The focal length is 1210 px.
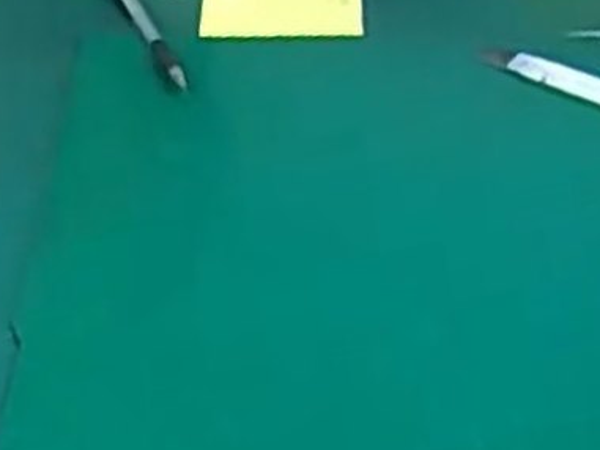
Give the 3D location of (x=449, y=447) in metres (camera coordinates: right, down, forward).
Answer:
(0.067, 0.101, 0.575)

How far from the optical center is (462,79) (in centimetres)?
77.1

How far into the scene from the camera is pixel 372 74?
772 mm

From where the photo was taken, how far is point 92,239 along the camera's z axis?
2.148ft

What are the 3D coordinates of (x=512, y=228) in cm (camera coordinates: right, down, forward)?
(11.3, 0.1, 67.7)

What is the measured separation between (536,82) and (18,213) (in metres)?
0.33

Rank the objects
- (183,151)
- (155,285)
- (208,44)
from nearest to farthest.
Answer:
1. (155,285)
2. (183,151)
3. (208,44)

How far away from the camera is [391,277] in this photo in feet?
2.13

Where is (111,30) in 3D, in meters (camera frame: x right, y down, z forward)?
(-0.124, -0.128, 0.788)

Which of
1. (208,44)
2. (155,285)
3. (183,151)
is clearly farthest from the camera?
(208,44)

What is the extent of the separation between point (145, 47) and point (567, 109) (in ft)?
0.86

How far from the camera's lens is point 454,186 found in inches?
27.62

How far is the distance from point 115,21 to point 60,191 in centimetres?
16.6

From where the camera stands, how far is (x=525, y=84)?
766mm

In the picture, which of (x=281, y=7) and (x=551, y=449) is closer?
(x=551, y=449)

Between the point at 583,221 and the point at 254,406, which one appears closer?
the point at 254,406

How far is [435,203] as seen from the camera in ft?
2.27

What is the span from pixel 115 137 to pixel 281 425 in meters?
0.22

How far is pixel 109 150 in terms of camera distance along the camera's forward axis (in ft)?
2.32

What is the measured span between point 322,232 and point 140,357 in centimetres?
13.0

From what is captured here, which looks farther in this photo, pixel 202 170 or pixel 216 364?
pixel 202 170

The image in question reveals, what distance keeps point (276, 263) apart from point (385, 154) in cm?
11.0

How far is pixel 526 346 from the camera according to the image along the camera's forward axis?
2.023ft
